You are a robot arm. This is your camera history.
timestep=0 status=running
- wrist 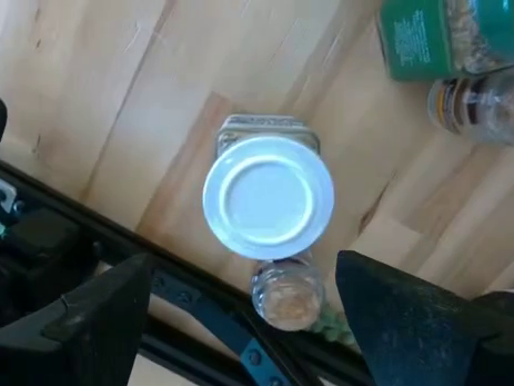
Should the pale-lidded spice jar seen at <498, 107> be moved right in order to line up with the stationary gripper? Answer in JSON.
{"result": false}
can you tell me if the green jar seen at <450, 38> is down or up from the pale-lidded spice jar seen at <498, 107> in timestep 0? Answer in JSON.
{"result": "up"}
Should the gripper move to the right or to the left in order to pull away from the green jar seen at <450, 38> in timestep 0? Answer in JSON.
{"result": "left"}
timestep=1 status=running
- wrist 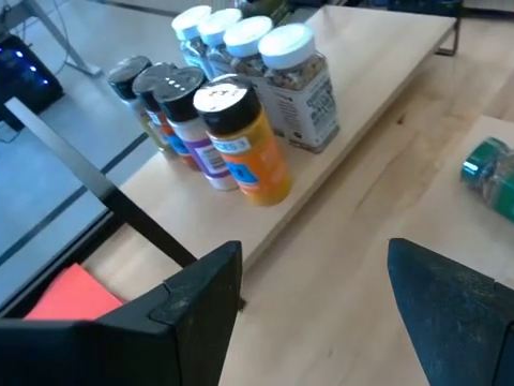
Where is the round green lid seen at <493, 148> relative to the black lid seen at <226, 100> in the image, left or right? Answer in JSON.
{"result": "right"}
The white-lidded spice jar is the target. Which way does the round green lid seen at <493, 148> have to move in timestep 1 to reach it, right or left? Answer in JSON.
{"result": "left"}
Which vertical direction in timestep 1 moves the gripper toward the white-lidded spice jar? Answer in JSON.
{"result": "up"}
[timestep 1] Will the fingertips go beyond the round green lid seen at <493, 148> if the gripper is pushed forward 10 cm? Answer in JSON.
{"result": false}
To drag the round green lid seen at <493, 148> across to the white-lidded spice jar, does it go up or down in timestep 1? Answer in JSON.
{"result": "up"}
